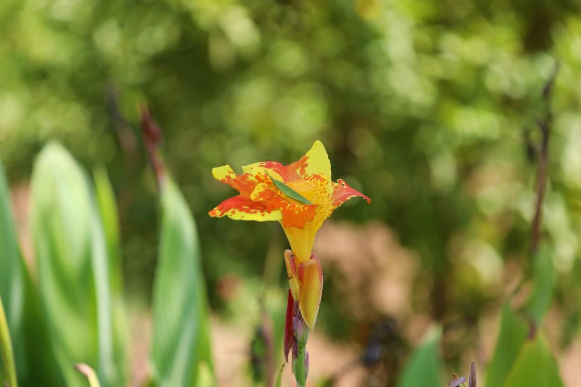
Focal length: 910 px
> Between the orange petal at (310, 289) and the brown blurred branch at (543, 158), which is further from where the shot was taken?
the brown blurred branch
